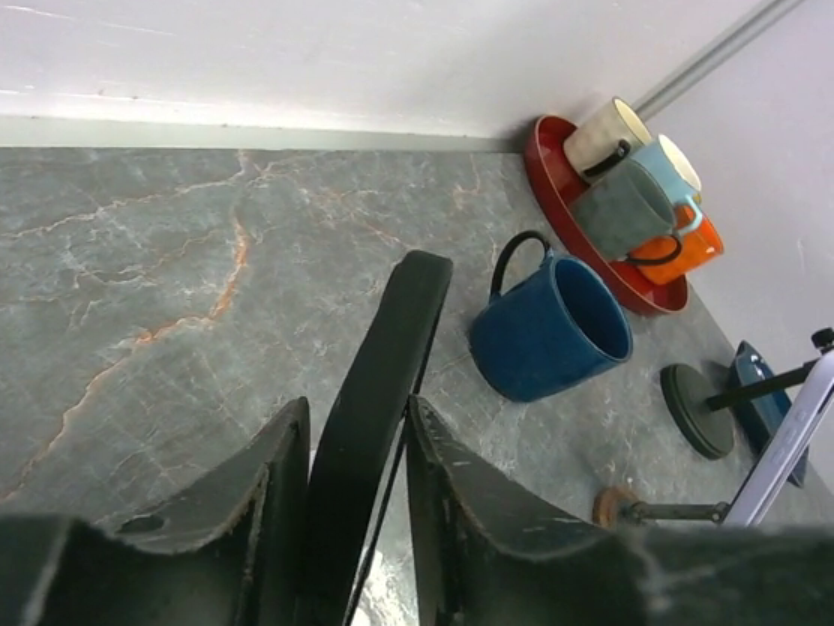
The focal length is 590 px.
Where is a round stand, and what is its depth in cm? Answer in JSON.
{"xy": [708, 430], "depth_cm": 62.5}
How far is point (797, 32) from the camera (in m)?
0.78
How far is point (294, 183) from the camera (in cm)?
41.5
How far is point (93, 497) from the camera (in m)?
0.24
